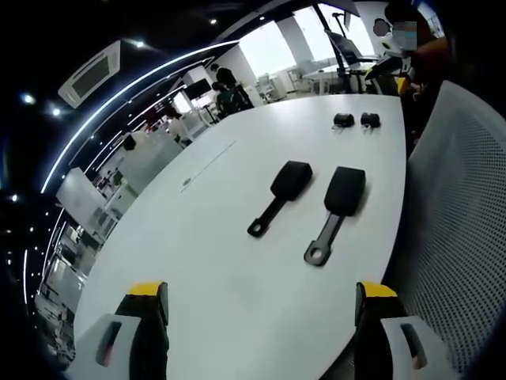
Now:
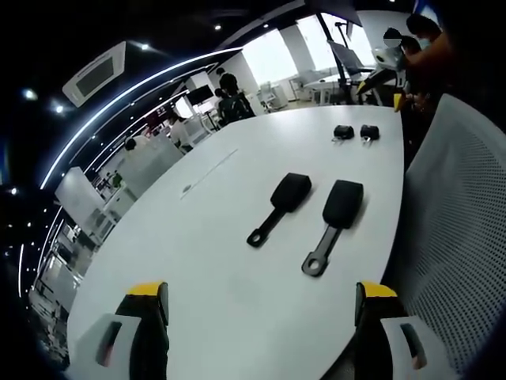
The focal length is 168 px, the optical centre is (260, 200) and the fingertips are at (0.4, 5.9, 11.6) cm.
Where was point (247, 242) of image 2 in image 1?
[247, 232]
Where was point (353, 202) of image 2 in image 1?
[355, 189]
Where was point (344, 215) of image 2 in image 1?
[346, 203]
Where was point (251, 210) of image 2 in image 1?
[251, 200]
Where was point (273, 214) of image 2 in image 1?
[274, 203]
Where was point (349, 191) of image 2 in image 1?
[351, 177]
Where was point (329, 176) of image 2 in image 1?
[329, 163]
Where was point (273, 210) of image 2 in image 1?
[273, 199]
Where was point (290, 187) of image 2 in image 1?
[290, 175]
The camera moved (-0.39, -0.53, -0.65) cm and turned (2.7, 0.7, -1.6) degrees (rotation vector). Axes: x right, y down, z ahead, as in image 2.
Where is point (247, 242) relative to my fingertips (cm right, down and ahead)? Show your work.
Same point in image 1: (247, 232)
Lens distortion: small
Without the rotation = (247, 232) rotated by (-2.7, -0.7, 1.6) degrees = (244, 240)
Shift in x = 244 − 247 = -3 px, too small to triangulate
Depth by eye ≈ 27.3 cm
Right of the camera ≈ -2.3 cm
Down from the camera ≈ 7.0 cm
From the fingertips = (right, down, depth) − fingertips = (-2.3, 7.0, 27.3) − (0.4, 5.9, 11.6) = (-2.7, 1.1, 15.7) cm
Would closing now pinch that exact spot? no
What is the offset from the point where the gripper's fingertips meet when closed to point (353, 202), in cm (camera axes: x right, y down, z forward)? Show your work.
Same point in image 1: (355, 189)
Lens distortion: too large to triangulate
Depth by eye ≈ 21.7 cm
Right of the camera ≈ 13.3 cm
Down from the camera ≈ 0.2 cm
From the fingertips = (right, down, depth) − fingertips = (13.3, 0.2, 21.7) − (0.4, 5.9, 11.6) = (12.9, -5.7, 10.1) cm
Would closing now pinch that exact spot? no
